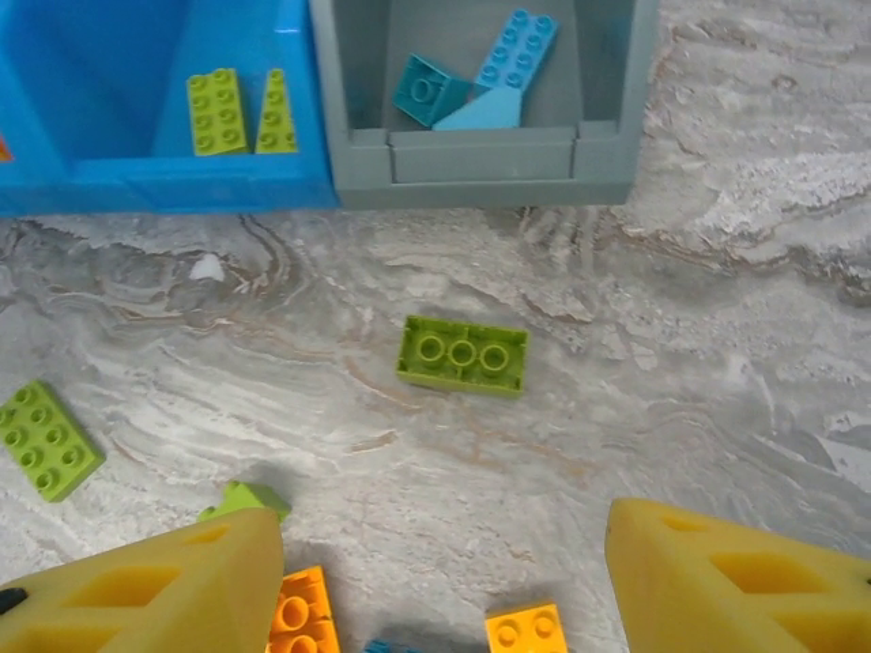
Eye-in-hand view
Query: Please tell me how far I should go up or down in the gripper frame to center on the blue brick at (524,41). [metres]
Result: up 0.093 m
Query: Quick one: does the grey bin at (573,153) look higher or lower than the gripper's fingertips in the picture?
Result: higher
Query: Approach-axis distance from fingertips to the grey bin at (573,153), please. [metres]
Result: around 0.202 m
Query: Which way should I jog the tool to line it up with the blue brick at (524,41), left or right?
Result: right
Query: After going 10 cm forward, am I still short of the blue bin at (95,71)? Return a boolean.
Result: true
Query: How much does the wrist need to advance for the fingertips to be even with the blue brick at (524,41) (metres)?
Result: around 0.304 m
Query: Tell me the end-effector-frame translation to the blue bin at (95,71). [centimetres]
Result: left 19.6 cm, then up 7.6 cm, then forward 26.7 cm
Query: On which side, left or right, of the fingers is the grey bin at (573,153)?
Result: right
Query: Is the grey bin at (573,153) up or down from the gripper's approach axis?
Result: up
